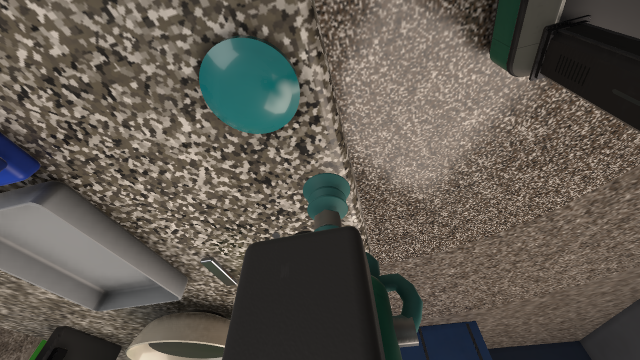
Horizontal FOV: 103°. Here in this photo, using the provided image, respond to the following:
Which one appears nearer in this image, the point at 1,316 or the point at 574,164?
the point at 1,316

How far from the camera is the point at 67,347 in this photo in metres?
0.46

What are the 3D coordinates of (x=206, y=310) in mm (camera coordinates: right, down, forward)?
(-193, 222, 437)

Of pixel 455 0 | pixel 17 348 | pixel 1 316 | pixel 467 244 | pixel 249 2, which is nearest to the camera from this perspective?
pixel 249 2

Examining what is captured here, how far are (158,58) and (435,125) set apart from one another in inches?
45.05

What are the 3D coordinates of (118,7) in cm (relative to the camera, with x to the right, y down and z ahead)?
(-11.3, -9.7, 14.4)

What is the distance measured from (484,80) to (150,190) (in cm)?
115.7

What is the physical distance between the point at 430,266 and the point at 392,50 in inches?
64.79

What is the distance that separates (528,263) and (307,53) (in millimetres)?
2508

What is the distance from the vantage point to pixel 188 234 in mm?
289

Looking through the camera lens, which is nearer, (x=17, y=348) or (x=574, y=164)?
(x=574, y=164)

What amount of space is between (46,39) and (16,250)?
27.9 cm

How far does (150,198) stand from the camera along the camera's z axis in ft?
0.82

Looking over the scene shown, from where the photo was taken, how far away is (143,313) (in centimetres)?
44.2

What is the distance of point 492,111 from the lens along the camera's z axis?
1.08m

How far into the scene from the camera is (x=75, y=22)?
14.8cm

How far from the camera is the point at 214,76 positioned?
16.0 cm

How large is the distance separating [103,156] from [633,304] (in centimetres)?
419.1

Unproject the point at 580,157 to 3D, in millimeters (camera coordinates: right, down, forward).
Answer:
(1275, -110, 1257)

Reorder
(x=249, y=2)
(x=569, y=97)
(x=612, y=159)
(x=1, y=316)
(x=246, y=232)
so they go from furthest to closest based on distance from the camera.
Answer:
(x=612, y=159), (x=569, y=97), (x=1, y=316), (x=246, y=232), (x=249, y=2)

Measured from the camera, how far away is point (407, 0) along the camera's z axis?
809 mm

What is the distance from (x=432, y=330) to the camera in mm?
2816

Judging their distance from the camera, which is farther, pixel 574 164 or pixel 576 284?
pixel 576 284
